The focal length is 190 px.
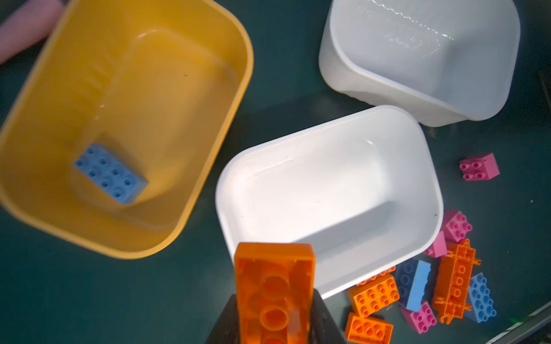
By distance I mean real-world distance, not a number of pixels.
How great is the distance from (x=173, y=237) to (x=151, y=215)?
0.244 feet

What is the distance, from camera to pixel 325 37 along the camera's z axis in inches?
8.90

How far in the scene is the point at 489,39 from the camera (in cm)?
26.4

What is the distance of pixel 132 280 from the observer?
23.4cm

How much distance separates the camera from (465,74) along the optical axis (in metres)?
0.284

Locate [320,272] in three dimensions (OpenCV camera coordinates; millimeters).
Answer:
(63, 105, 253)

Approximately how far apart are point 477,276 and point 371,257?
0.628 feet

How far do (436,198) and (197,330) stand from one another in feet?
1.080

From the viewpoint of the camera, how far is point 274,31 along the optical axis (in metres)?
0.262

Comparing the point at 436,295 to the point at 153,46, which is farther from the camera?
the point at 436,295

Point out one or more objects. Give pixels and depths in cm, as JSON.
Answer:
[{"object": "orange lego", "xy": [274, 268], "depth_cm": 7.2}, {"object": "yellow container", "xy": [227, 125], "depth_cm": 19.3}]

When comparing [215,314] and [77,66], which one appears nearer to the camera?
[77,66]

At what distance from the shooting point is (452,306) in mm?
279

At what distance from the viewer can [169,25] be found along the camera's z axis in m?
0.225

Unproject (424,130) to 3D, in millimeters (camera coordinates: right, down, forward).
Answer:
(237, -83, 299)

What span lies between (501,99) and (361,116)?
199mm

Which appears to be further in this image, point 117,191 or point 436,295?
point 436,295

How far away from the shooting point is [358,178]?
27.9 centimetres
